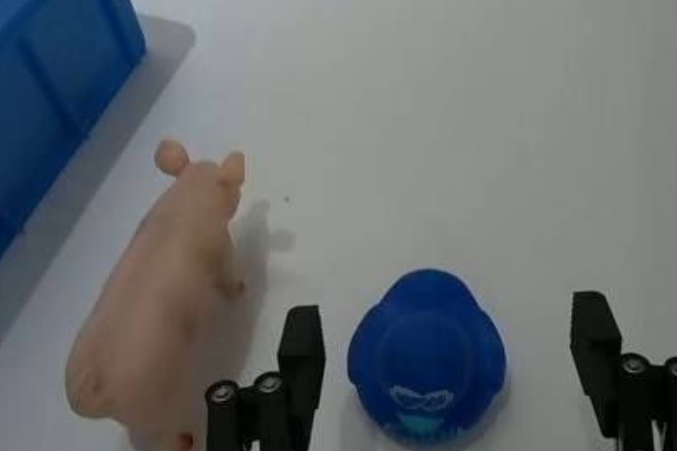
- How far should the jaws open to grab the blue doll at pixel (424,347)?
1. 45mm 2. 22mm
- 1
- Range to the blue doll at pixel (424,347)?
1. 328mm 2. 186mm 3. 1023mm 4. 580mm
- 2
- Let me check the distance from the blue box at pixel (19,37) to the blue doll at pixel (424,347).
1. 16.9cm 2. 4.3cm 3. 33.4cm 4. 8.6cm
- 1
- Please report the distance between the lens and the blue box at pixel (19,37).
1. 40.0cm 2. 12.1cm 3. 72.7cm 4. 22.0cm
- 4
